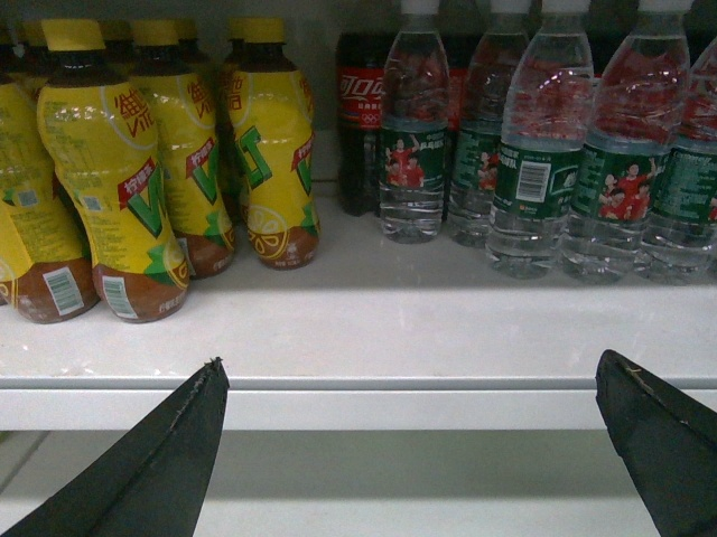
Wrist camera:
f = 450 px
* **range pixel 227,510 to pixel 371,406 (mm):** 275
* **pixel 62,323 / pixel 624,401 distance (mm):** 381
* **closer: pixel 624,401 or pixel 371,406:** pixel 624,401
